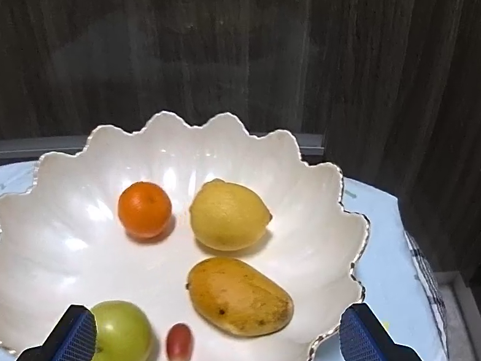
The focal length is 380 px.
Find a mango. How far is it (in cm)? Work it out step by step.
Location: (240, 296)
Edge pixels: (191, 269), (281, 329)
Size in pixels = sqrt((281 - 191)**2 + (329 - 269)**2) = 108 px
True size ~ 7.4 cm
Depth = focal length * true size / size in pixels = 380 * 7.4 / 108 = 26.0 cm
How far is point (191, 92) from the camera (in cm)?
51.3
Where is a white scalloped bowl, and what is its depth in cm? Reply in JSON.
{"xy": [65, 238], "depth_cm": 31.7}
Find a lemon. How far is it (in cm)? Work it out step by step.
Location: (229, 215)
Edge pixels: (191, 204), (265, 233)
Size in pixels = sqrt((265 - 191)**2 + (233 - 204)**2) = 79 px
True size ~ 6.2 cm
Depth = focal length * true size / size in pixels = 380 * 6.2 / 79 = 29.8 cm
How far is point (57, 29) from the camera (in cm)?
44.9
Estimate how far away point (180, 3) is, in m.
0.43
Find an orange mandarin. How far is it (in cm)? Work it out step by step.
Location: (145, 209)
Edge pixels: (144, 181), (144, 242)
Size in pixels = 242 - 181 = 61 px
True size ~ 5.2 cm
Depth = focal length * true size / size in pixels = 380 * 5.2 / 61 = 32.4 cm
